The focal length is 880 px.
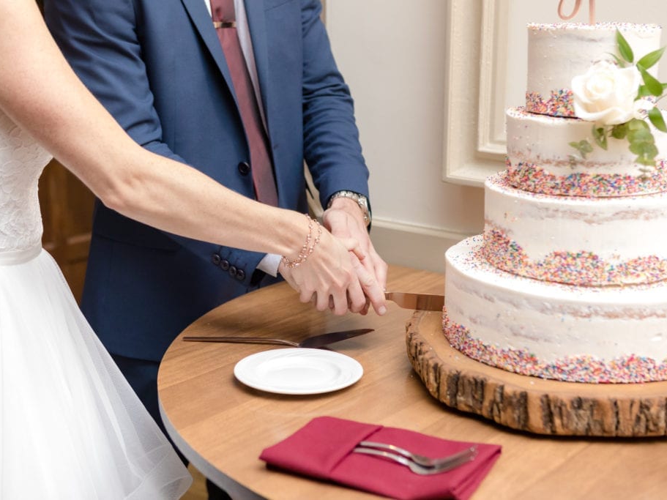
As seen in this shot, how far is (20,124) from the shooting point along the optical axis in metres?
1.48

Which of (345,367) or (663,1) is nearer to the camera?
(345,367)

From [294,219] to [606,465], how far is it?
744mm

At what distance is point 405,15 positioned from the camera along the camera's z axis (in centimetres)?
264

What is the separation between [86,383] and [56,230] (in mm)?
2790

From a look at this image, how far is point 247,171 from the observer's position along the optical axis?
2.13 metres

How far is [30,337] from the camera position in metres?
1.64

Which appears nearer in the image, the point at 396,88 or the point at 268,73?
the point at 268,73

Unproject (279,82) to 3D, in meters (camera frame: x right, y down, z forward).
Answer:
(-0.14, -0.42, 2.22)

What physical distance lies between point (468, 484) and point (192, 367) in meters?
0.68

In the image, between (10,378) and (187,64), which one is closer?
(10,378)

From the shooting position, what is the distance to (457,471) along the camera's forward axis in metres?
1.24

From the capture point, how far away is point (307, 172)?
3.05 metres

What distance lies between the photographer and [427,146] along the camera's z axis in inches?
106

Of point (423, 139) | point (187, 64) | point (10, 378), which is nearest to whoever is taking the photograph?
point (10, 378)

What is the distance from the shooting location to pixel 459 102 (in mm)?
2547

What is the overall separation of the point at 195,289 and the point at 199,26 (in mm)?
619

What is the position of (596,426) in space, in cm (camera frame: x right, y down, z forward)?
(41, 28, 137)

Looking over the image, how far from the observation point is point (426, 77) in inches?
104

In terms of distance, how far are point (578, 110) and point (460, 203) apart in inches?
50.3

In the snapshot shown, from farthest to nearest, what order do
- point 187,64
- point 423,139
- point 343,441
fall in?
point 423,139
point 187,64
point 343,441

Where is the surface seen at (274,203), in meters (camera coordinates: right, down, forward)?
(-0.15, -0.12, 2.21)

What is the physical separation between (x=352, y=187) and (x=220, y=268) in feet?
1.35
